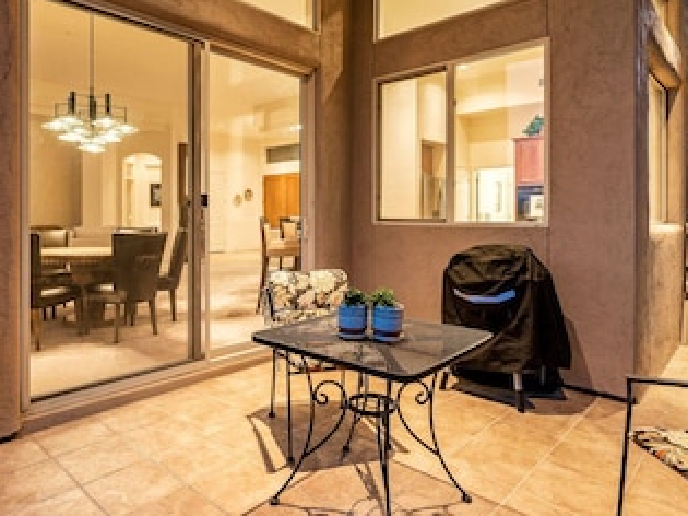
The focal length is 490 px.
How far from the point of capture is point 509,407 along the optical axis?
3.28 meters

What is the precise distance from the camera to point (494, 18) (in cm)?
374

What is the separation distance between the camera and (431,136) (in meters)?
4.42

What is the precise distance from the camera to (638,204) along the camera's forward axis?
3.40 meters

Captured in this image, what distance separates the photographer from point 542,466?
8.38 ft

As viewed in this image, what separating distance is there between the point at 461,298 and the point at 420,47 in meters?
2.20

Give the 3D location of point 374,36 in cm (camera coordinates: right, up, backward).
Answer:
(24, 208, -439)

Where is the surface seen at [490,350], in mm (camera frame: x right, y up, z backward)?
(887, -560, -3311)

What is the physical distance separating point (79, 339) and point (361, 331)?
3.02 metres

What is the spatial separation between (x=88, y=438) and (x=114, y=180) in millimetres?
2392

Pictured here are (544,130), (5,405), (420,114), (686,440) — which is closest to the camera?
(686,440)

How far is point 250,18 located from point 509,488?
3382 mm

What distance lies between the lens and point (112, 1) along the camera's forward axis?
2.74 m

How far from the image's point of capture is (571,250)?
11.6ft

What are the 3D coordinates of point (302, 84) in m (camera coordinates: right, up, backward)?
(-0.42, 1.61, -4.29)

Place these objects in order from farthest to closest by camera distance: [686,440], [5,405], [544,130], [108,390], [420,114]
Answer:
[420,114], [544,130], [108,390], [5,405], [686,440]

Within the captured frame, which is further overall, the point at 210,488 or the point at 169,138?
the point at 169,138

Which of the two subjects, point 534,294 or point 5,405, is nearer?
point 5,405

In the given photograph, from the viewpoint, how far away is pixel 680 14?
4897 mm

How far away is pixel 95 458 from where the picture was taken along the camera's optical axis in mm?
2363

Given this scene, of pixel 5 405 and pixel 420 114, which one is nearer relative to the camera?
pixel 5 405

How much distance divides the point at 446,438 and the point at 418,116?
2.84 m

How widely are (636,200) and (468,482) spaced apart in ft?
7.03
